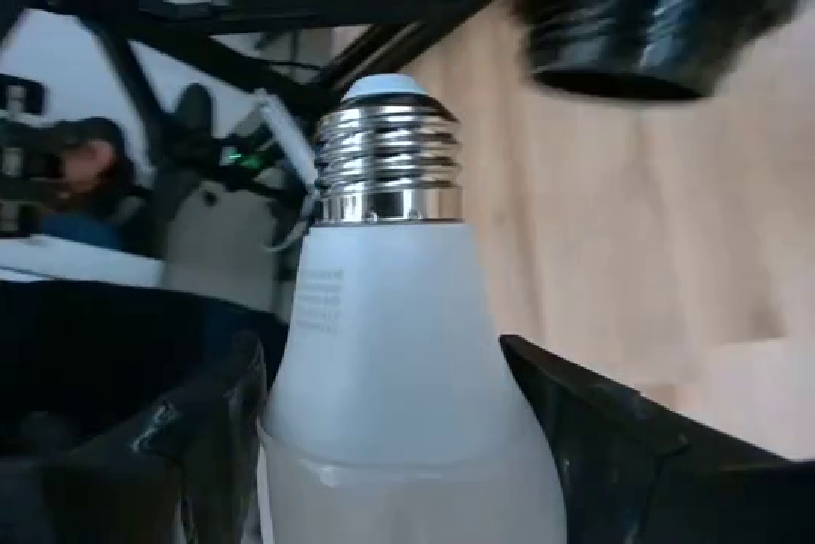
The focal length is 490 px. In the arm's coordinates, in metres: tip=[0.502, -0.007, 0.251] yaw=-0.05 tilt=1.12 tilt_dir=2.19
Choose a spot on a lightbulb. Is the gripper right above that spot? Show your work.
Lightbulb: at (385, 348)
Spot straight below the gripper: (747, 438)
Gap right in the picture ≈ 0.021 m (as if seen from straight overhead; perspective puts the point's pixel left of the landing spot)
Gap up in the picture ≈ -0.006 m (as if seen from straight overhead; perspective puts the point's pixel above the landing spot)
Picture right, in the arm's axes = (cos(yaw), sin(yaw)) = (cos(-0.05), sin(-0.05)) = (0.999, -0.050)
Picture up, in the arm's axes = (-sin(yaw), cos(yaw)) = (0.050, 0.999)
Move = gap right * picture right + gap up * picture up = 0.021 * (0.999, -0.050) + (-0.006) * (0.050, 0.999) = (0.021, -0.007) m
New position = tip + move = (0.502, -0.007) + (0.021, -0.007) = (0.523, -0.014) m
Length of the move = sqrt(0.021^2 + (-0.007)^2) = 0.022 m
Lined up (within 0.02 m)? 0.022 >= 0.02, so no
